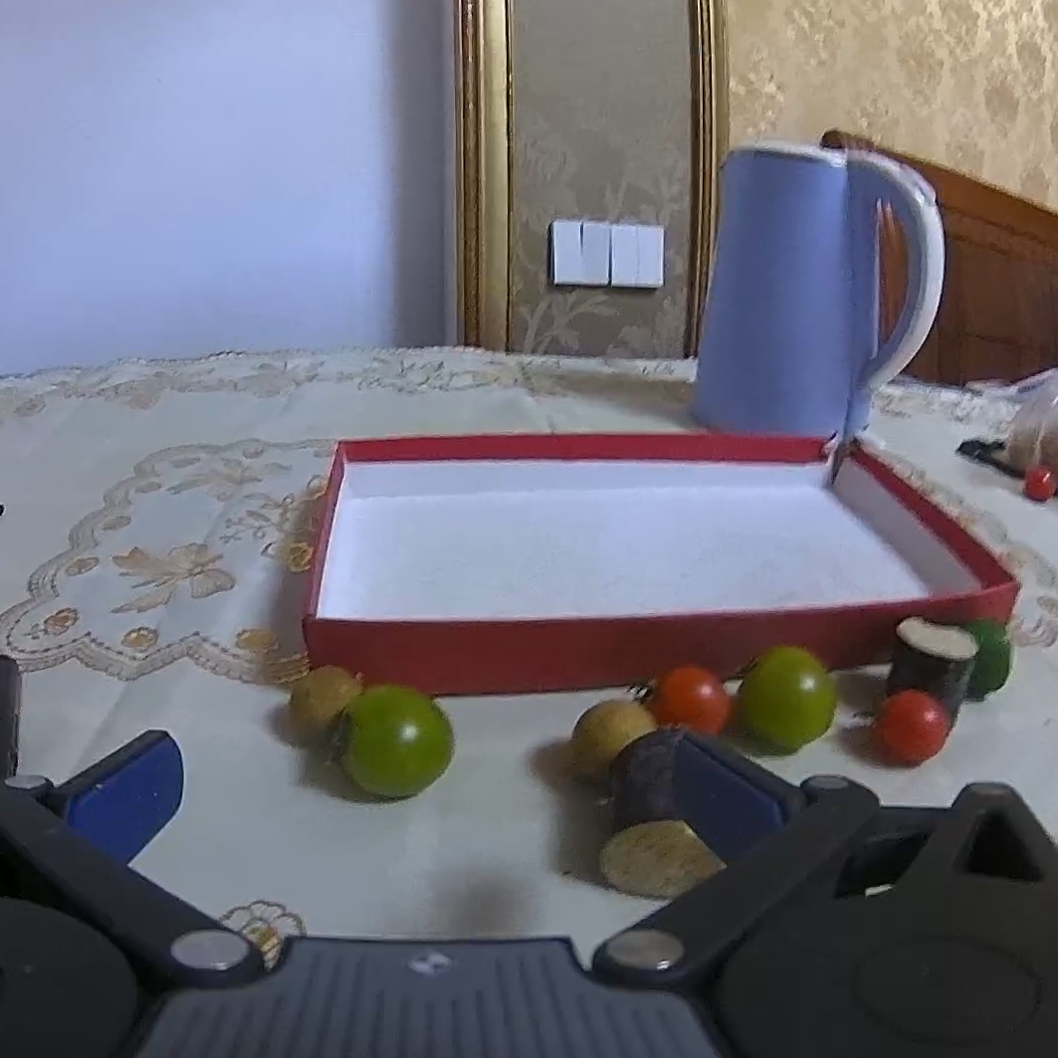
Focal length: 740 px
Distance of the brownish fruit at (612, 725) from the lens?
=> 21.8 cm
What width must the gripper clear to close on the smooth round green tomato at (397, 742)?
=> 3.4 cm
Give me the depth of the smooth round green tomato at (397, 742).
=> 21.3 cm
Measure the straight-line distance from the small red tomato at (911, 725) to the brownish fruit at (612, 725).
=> 11.2 cm
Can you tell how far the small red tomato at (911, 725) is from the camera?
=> 21.3 cm
